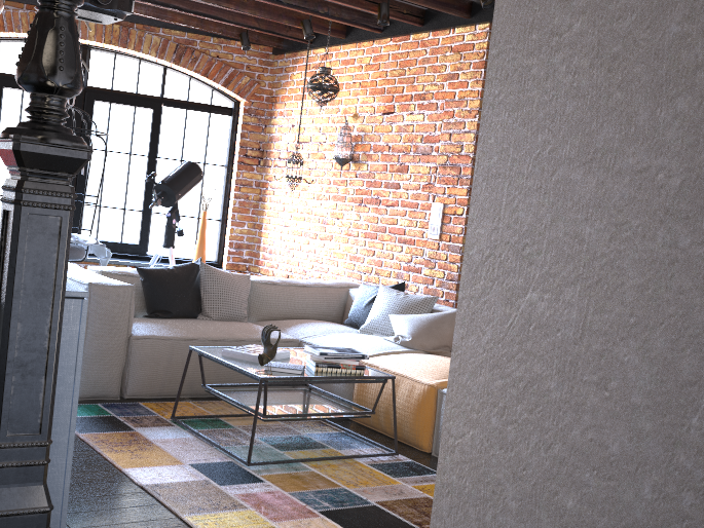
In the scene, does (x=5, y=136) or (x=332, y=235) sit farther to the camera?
(x=332, y=235)

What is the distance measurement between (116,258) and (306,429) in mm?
4256

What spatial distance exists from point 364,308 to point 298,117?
257 cm

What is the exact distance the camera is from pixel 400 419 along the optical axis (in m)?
4.79

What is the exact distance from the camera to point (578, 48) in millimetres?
742

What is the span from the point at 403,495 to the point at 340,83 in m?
4.50

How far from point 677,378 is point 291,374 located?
3636 mm

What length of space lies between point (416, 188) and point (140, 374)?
2564 mm

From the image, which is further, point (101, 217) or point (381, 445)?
point (101, 217)

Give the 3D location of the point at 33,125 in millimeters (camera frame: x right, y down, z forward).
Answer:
(-822, -357, 2378)

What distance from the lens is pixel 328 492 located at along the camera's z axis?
12.5 feet

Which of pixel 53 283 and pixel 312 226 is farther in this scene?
pixel 312 226

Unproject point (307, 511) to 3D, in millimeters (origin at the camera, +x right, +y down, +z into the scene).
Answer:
(-171, 961, 3540)

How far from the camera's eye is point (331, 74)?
775 centimetres

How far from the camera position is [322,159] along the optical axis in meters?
7.78

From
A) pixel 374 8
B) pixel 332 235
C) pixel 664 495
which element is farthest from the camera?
pixel 332 235

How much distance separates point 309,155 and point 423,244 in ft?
5.99

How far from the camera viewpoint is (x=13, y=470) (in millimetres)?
2421

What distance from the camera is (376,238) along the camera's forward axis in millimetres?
7057

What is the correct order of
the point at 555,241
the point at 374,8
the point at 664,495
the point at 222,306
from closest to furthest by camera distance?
the point at 664,495 → the point at 555,241 → the point at 222,306 → the point at 374,8

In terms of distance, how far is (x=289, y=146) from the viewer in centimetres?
824

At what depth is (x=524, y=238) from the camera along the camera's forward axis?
0.78 m

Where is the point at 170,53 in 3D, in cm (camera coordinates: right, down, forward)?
(-164, -189, 828)
